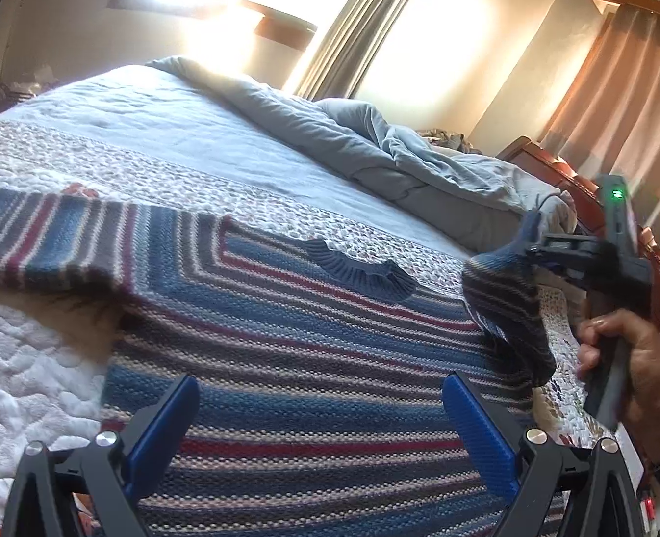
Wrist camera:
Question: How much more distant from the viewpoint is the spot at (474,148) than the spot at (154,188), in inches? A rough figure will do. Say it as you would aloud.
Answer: Fifty-three inches

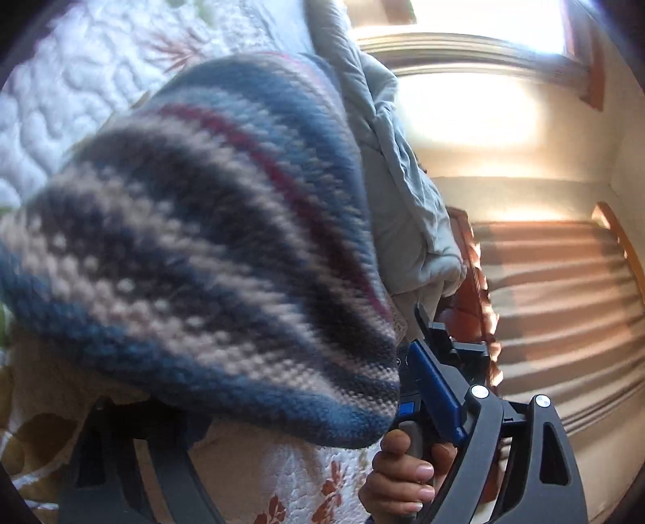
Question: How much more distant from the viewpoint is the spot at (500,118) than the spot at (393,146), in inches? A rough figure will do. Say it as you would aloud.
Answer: Twenty-five inches

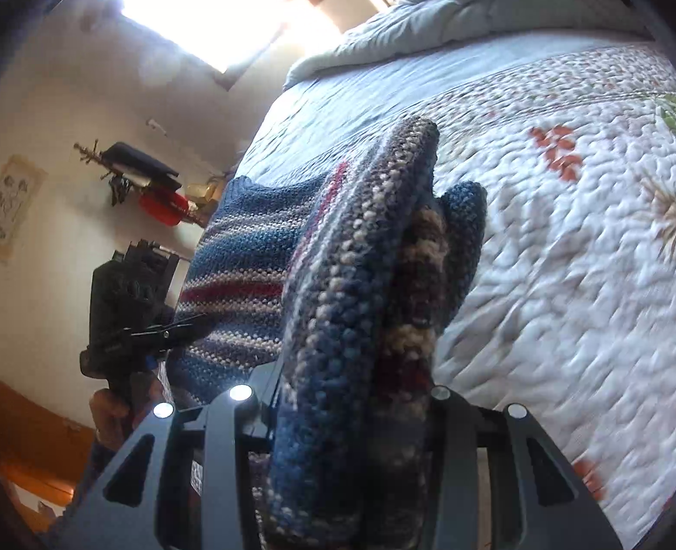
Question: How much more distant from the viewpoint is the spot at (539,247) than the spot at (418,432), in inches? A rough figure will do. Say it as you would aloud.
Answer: Three inches

